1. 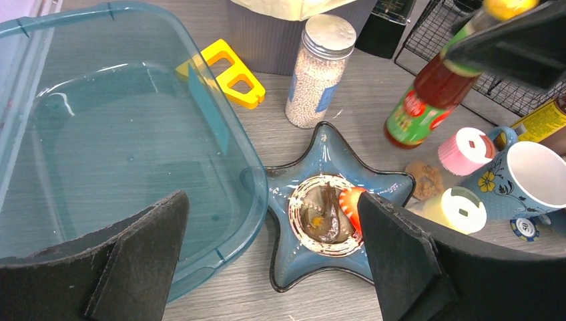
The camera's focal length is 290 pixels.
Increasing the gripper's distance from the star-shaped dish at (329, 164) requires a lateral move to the left.
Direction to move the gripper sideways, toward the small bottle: right.
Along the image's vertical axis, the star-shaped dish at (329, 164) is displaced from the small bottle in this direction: down.
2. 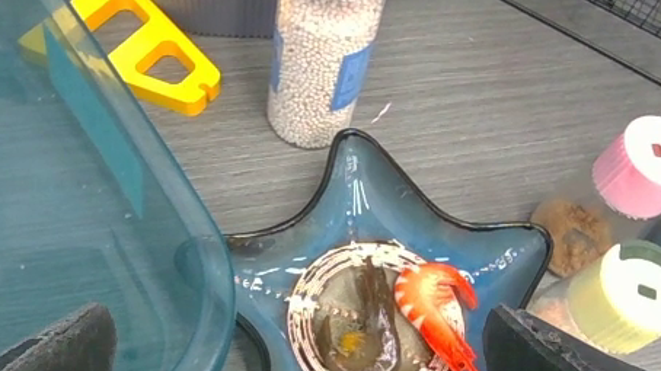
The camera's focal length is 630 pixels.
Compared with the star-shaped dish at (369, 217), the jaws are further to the left in the image.
